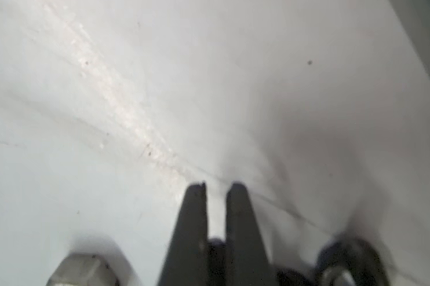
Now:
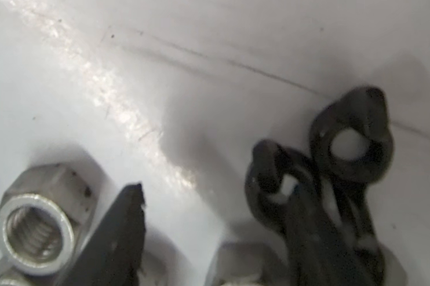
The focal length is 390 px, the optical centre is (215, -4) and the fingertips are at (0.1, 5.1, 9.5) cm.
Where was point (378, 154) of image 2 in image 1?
out of view
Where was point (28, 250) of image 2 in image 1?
out of view
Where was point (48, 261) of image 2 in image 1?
out of view
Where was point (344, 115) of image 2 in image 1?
[343, 258]
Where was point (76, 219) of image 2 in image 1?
out of view
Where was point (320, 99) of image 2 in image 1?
[325, 236]
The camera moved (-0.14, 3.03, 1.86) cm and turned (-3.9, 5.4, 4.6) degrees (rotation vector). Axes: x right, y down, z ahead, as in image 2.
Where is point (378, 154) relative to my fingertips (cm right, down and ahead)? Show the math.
Match in image 1: out of view, so can't triangulate
Depth by eye ~ 9.8 cm
Right of the camera ~ 4.1 cm
Down from the camera ~ 3.7 cm
Offset = (right, down, depth) - fingertips = (4.1, 3.7, 9.8) - (0.1, 5.1, 9.5) = (4.0, -1.4, 0.3) cm
Would the fingertips close on that exact spot? maybe
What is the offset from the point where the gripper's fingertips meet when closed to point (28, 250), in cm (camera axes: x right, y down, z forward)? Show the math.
Match in image 1: out of view, so can't triangulate
Depth by eye ~ 10.9 cm
Right of the camera ~ -5.2 cm
Down from the camera ~ 6.7 cm
Offset = (right, down, depth) - fingertips = (-5.2, 6.7, 10.9) - (0.1, 5.1, 9.5) = (-5.3, 1.6, 1.4) cm
Would the fingertips close on that exact spot? no
